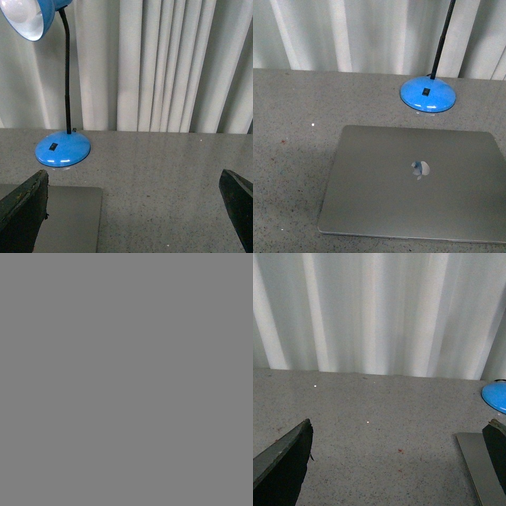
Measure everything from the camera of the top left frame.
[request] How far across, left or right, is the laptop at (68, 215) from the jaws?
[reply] 8.6 centimeters left
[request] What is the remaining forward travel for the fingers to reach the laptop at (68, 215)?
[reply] 16.6 centimeters
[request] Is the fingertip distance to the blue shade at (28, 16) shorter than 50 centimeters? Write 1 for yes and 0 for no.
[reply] 1
